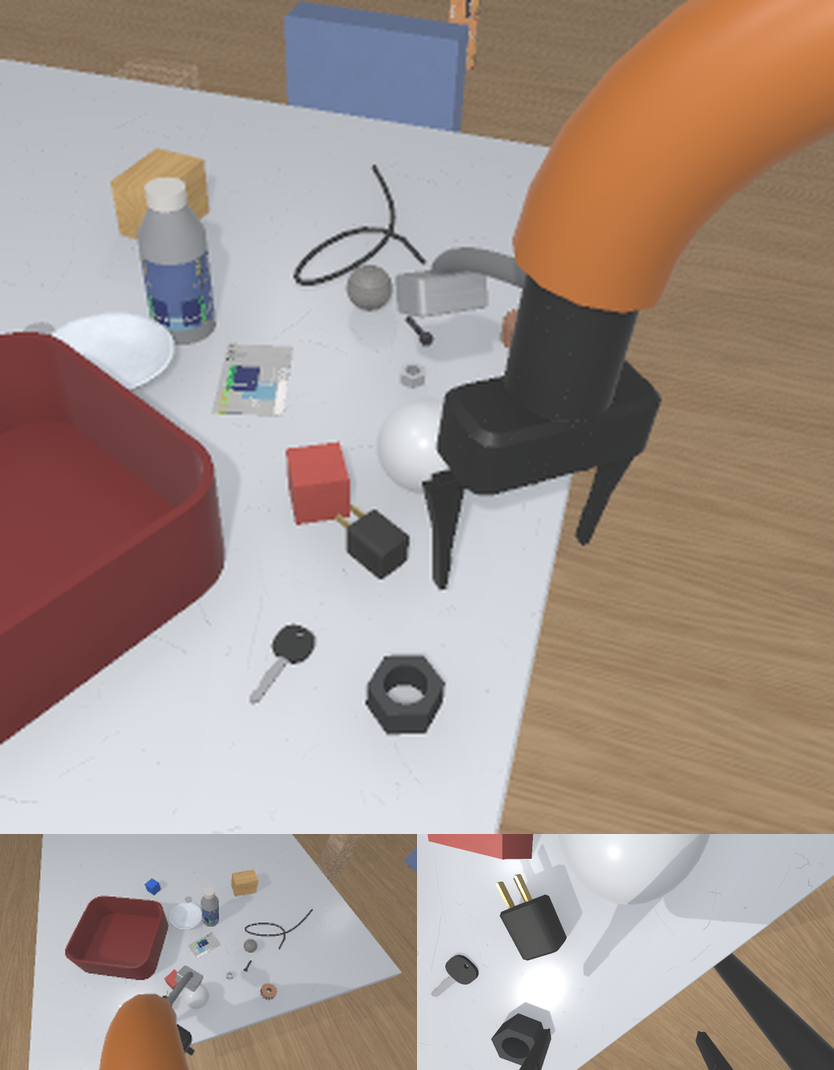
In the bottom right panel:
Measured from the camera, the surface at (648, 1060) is 1.486 m away.
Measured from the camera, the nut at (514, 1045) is 0.191 m away.
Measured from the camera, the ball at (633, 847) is 0.079 m away.
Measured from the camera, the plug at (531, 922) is 0.129 m away.
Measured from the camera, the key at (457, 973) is 0.170 m away.
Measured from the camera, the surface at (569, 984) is 0.176 m away.
